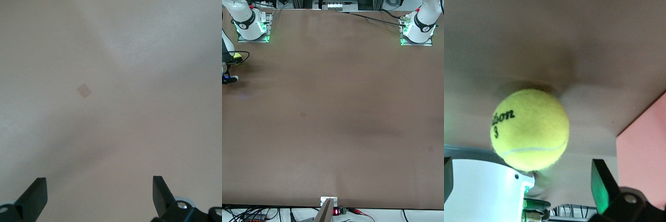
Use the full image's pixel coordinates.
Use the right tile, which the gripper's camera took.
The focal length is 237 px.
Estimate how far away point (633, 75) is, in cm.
19.1
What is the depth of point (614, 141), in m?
0.29
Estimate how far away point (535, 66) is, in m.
0.19
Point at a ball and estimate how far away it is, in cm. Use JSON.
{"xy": [529, 128], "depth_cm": 17.5}
